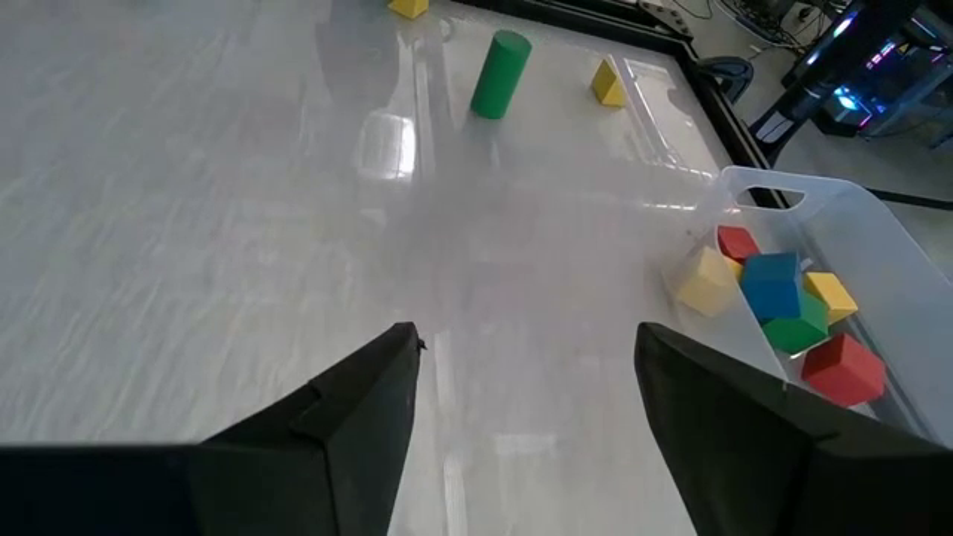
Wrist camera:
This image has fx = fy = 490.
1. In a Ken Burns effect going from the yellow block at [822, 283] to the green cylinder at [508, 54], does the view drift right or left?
left
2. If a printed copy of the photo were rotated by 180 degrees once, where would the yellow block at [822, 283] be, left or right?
left
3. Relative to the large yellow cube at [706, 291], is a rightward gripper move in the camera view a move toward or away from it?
toward
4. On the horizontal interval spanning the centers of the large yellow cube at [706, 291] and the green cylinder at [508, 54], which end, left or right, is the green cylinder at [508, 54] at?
left
